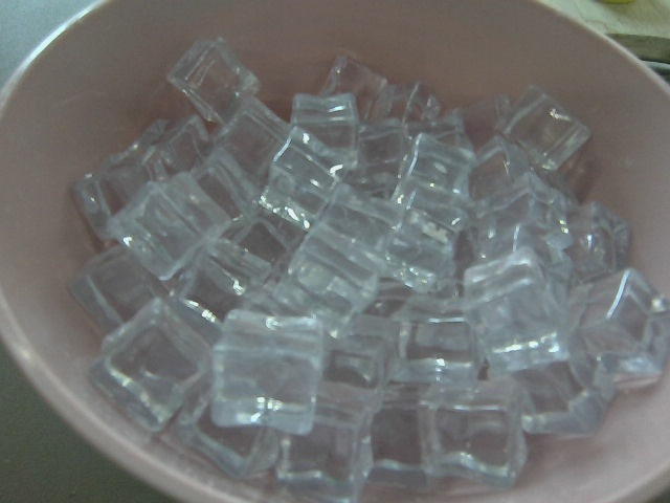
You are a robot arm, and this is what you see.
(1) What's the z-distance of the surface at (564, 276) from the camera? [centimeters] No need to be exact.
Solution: 15
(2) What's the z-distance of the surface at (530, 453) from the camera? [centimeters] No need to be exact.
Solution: 14
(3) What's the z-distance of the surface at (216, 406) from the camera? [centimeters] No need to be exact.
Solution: 11
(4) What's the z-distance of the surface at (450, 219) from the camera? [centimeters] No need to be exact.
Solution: 16
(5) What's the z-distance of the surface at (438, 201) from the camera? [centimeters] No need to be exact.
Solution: 17
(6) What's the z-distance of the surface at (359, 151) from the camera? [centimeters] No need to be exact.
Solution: 18
